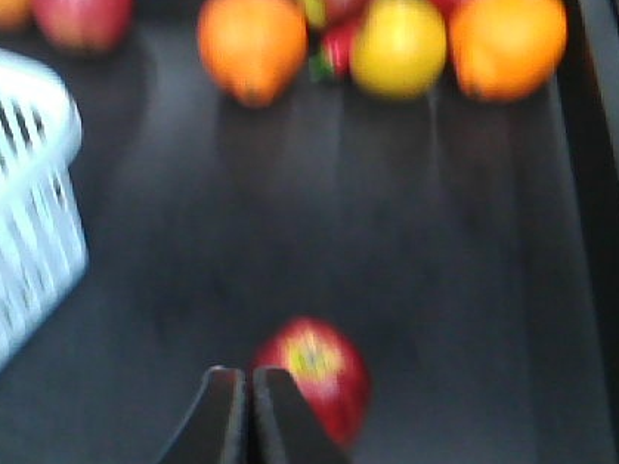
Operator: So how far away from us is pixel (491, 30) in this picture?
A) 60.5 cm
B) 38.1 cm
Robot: A
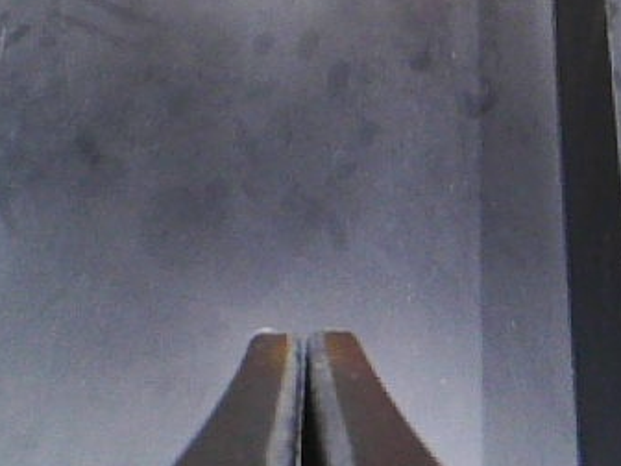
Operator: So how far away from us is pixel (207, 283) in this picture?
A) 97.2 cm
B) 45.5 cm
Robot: B
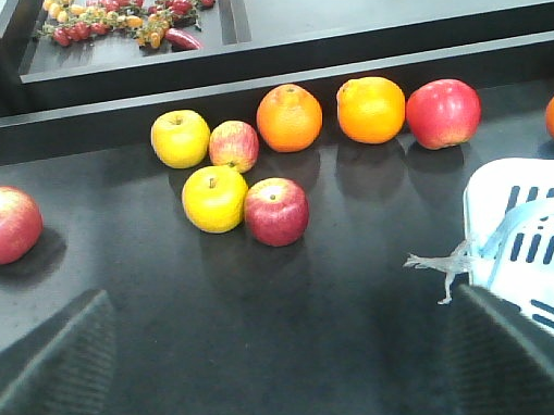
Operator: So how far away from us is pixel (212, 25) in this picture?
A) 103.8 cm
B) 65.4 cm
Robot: A
